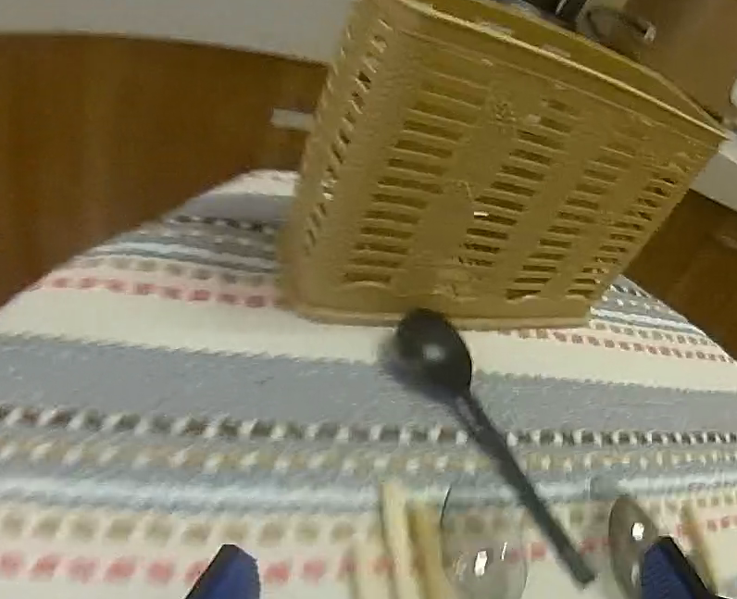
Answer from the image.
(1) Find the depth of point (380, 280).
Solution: 0.254 m.
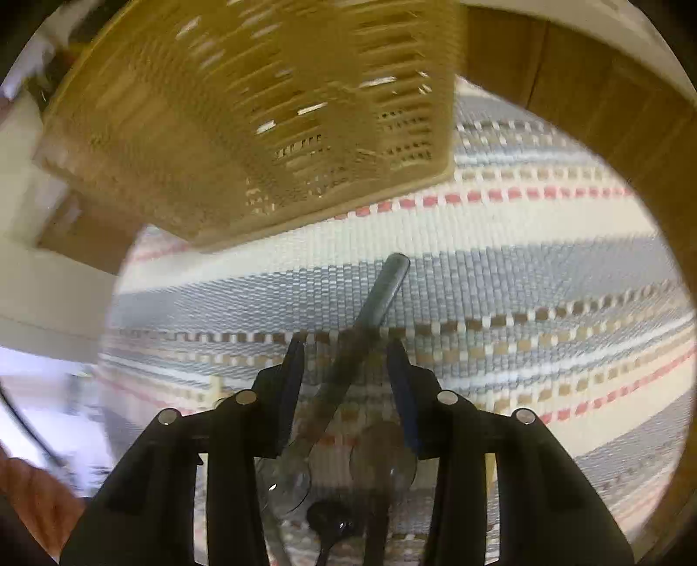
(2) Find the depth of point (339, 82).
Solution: 0.074 m.
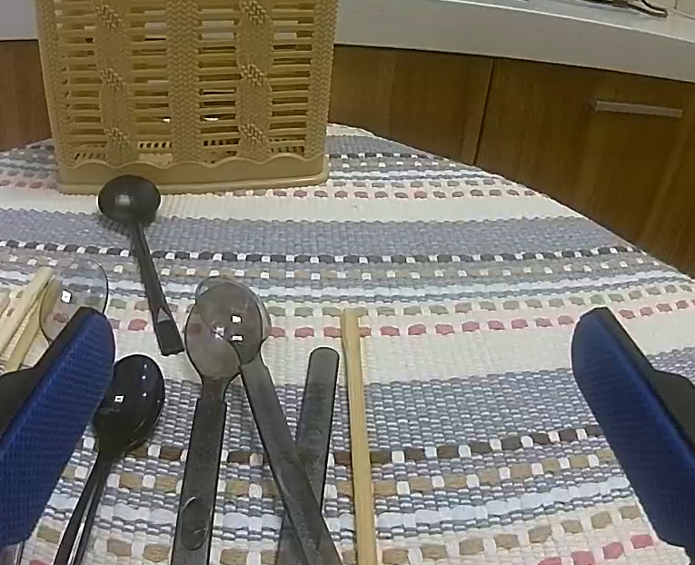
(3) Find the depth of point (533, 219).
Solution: 0.345 m.
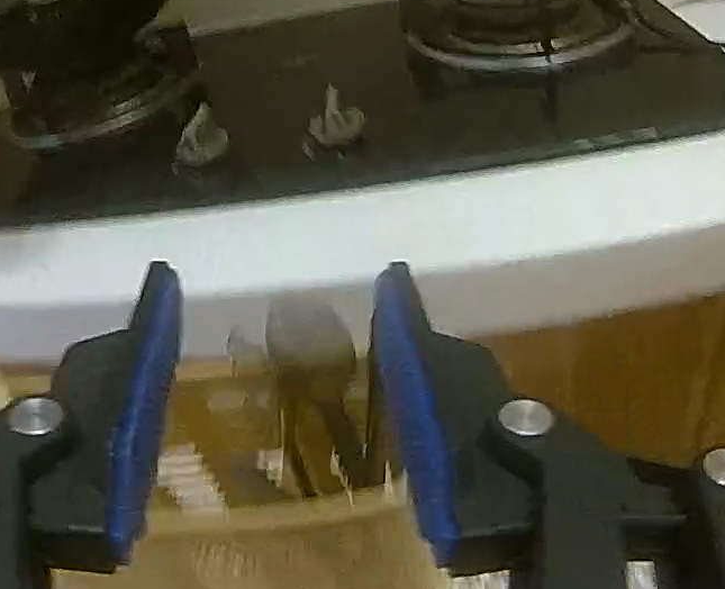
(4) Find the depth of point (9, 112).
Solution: 0.668 m.
